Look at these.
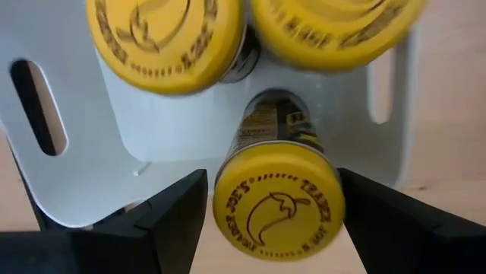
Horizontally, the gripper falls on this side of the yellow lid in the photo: right
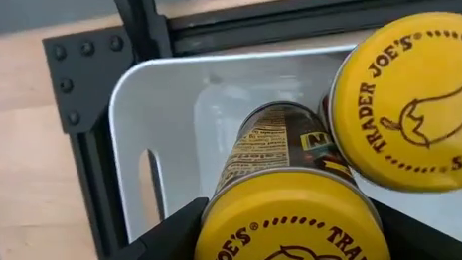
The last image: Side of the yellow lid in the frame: right.
